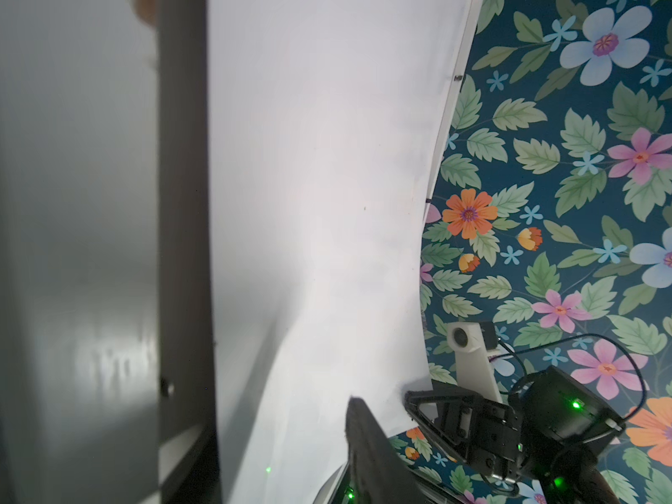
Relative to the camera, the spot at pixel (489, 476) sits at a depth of 26.4 cm.
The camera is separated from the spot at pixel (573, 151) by 48.2 cm.
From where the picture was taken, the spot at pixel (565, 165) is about 49.1 cm away.
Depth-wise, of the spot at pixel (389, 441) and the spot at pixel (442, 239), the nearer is the spot at pixel (389, 441).
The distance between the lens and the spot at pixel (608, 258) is 49.8 cm.
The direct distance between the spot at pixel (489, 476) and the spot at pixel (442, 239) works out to 40.0 cm.
